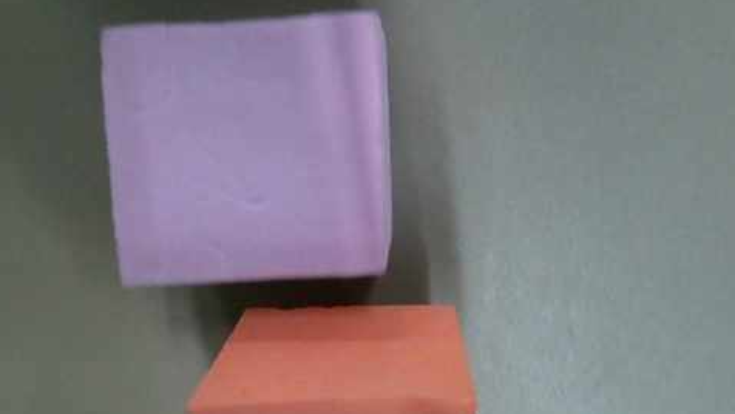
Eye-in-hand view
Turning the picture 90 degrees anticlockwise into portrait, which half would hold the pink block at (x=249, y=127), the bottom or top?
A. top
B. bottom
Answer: B
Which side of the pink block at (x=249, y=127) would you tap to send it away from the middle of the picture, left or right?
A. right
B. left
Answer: A
